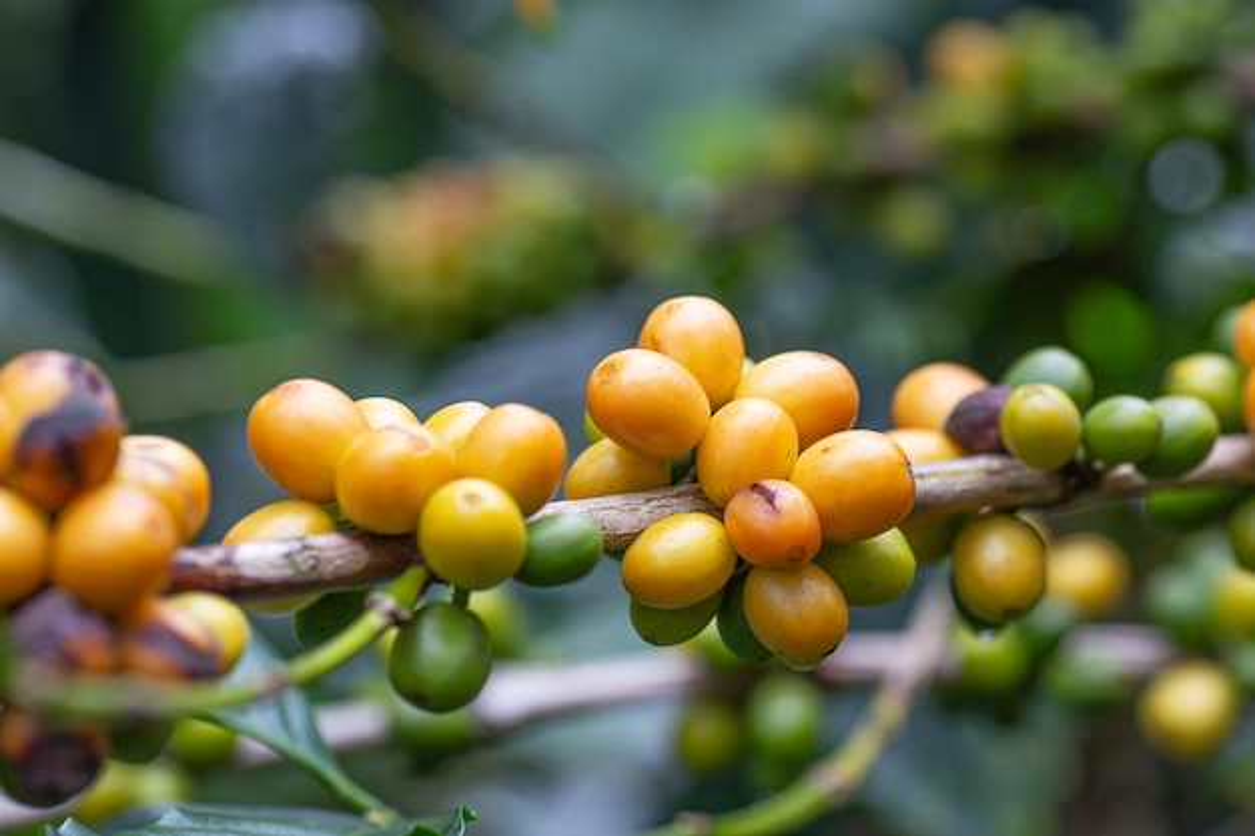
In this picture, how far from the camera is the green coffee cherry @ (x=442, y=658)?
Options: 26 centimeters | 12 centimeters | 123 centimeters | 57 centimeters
26 centimeters
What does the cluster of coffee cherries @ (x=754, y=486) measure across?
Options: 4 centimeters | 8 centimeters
4 centimeters
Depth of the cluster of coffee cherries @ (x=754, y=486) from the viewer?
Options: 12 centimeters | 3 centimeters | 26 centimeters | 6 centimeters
26 centimeters
